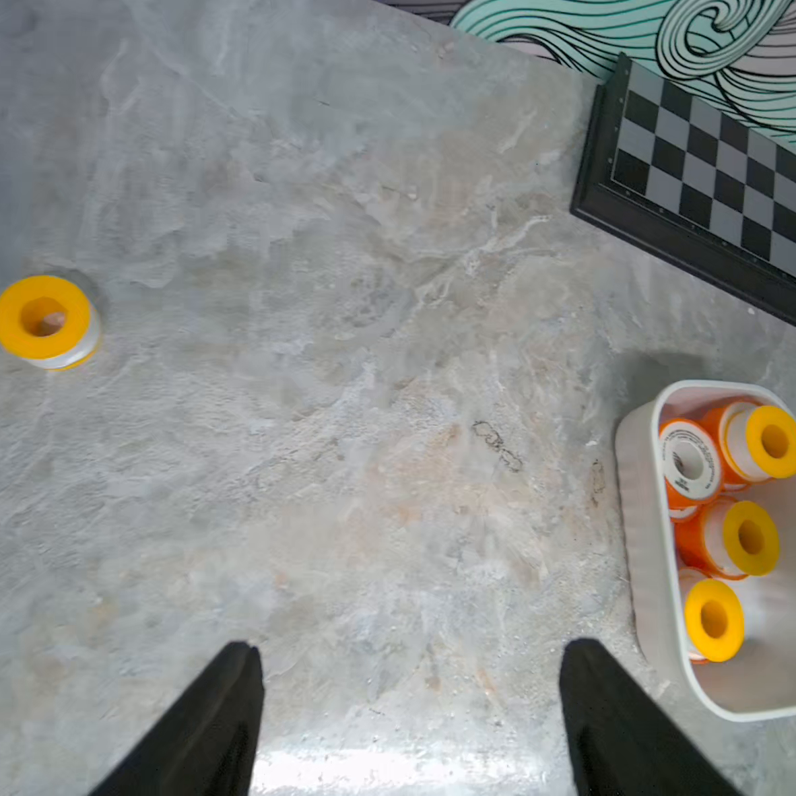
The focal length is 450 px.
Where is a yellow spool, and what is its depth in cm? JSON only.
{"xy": [46, 322], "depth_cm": 33.9}
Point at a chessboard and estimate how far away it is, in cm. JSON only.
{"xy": [697, 188], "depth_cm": 49.2}
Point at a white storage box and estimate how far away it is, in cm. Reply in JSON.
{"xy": [759, 685], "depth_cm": 38.7}
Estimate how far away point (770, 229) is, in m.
0.504
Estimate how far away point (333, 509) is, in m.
0.362
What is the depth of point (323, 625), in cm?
34.0
